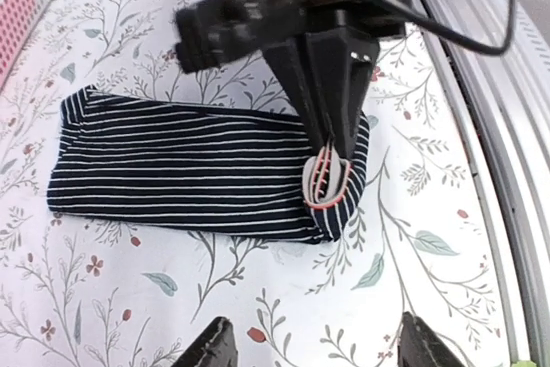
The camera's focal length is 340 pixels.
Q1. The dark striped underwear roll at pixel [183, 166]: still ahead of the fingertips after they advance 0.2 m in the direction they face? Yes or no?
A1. No

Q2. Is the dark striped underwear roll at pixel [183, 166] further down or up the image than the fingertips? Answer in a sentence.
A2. In the image, the dark striped underwear roll at pixel [183, 166] appears further up.

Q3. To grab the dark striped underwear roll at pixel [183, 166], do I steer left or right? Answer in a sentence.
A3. Relative to my fingers, the dark striped underwear roll at pixel [183, 166] is on my left.

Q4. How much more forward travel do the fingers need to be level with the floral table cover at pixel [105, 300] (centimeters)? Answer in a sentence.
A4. For the fingertips to be even with the floral table cover at pixel [105, 300], the arm must advance 6.0 cm.

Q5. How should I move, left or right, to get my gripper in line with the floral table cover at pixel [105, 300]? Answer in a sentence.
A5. Compared with the jaws, the floral table cover at pixel [105, 300] is off to the left.

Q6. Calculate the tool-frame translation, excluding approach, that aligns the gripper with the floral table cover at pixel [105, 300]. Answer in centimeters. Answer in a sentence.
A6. The sideways and vertical offset from the gripper's axis to the floral table cover at pixel [105, 300] is 13.8 cm to the left and 7.1 cm down.

